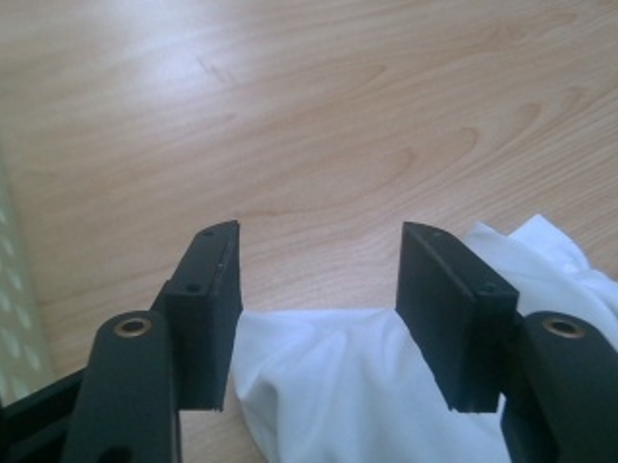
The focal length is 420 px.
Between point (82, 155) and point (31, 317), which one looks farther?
point (82, 155)

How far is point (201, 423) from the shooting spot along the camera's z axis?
144 millimetres

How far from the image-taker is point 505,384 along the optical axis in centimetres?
7.3

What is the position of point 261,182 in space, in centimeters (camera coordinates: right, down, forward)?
(-2.3, -2.3, 19.9)

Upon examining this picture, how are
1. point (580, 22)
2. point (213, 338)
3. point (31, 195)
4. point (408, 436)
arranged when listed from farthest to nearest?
point (580, 22), point (31, 195), point (408, 436), point (213, 338)

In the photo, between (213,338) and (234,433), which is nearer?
(213,338)

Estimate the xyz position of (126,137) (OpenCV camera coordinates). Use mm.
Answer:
(-91, -47, 203)

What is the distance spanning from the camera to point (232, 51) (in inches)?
9.65

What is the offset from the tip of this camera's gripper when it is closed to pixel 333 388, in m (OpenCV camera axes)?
(0.006, 0.047, 0.032)

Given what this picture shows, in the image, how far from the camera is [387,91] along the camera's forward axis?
0.242 m

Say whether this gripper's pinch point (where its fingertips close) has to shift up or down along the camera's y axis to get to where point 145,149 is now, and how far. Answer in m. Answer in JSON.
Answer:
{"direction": "up", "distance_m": 0.048}

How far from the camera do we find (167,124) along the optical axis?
211 mm

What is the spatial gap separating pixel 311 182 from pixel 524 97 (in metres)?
0.147

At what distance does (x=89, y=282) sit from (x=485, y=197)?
0.185 meters

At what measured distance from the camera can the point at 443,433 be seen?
140 millimetres

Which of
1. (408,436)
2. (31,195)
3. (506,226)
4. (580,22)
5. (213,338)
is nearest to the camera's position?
(213,338)

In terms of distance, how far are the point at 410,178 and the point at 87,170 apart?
155 mm

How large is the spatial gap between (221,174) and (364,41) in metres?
0.136

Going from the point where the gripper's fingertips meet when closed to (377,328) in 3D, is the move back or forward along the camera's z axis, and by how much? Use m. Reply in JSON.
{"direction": "forward", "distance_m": 0.052}

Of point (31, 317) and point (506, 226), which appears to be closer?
point (31, 317)

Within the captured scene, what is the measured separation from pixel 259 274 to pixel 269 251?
1.2 cm

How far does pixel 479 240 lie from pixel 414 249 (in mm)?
113

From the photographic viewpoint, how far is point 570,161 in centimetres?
23.1

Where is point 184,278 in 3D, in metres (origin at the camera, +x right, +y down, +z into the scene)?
(-0.023, 0.009, 0.075)

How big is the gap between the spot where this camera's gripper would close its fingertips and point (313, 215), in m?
0.081

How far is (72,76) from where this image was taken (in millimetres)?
220

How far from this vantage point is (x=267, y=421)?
0.137 metres
